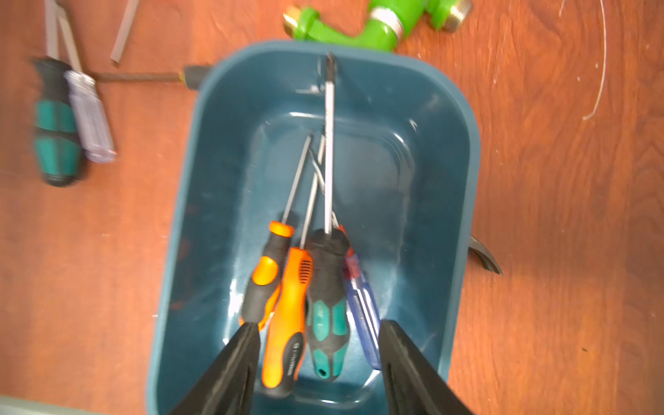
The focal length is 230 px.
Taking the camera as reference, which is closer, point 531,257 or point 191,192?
point 191,192

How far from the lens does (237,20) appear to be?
0.206m

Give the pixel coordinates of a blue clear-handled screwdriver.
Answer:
(363, 313)

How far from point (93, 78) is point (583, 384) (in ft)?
1.561

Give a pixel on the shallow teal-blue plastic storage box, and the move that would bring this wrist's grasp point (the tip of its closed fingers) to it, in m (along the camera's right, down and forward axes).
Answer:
[462, 143], offset (0.077, -0.083, 0.035)

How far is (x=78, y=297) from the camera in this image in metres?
0.209

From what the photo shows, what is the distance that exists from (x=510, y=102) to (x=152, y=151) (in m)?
0.306

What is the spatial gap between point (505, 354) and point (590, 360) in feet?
0.207

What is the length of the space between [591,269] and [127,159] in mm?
395

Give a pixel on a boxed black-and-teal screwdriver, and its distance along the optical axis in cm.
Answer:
[326,310], 15.9 cm

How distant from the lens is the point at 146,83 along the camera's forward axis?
0.210 metres

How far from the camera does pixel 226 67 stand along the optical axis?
0.445ft

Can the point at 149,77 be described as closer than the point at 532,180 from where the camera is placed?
No

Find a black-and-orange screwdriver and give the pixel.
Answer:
(264, 279)

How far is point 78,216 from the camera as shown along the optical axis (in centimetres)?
21.1

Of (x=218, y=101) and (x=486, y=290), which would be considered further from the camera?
(x=486, y=290)

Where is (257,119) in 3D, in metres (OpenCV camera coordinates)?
(-0.053, -0.064, 0.186)

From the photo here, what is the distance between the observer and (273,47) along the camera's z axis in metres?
0.134

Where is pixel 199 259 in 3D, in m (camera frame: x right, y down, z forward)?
(-0.084, 0.034, 0.157)

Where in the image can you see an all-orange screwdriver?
(288, 323)

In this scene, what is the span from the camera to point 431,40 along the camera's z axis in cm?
19.2

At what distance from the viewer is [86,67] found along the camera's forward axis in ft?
0.700
